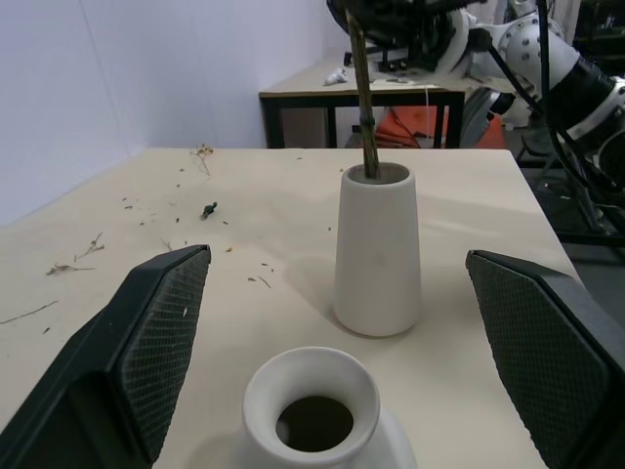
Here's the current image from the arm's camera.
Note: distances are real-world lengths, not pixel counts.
distance from the point at [468, 241] to the point at [162, 198]?
Answer:
45.8 cm
Roughly how far is the point at [523, 60] from the point at [397, 195] in the actual scene?
Answer:
17.9 cm
How far off is the point at [221, 170] from whoever took this picture?
Answer:
71.9 cm
Report the depth value at the point at [162, 198].
Answer:
61.5 cm
Measure the point at [267, 387] to the point at [221, 170], straight line.
Answer:
61.5 cm
Find the depth of the point at [267, 387].
Answer:
15.1 cm
